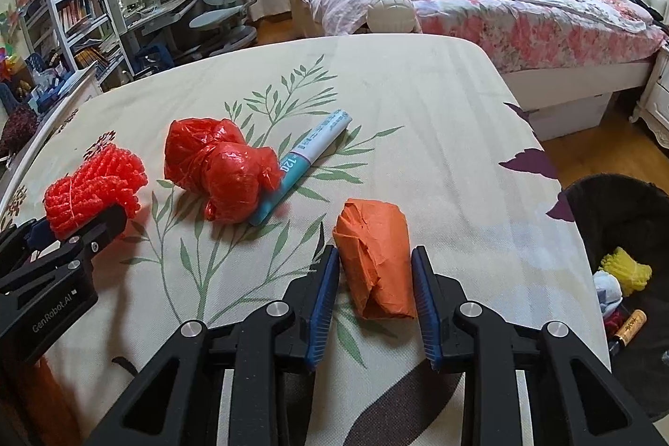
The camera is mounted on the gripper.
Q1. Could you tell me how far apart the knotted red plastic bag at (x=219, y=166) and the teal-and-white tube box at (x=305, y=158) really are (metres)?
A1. 0.052

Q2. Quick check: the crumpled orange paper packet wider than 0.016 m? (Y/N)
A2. Y

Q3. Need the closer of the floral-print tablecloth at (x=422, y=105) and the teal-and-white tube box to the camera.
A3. teal-and-white tube box

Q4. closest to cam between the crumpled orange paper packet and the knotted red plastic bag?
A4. crumpled orange paper packet

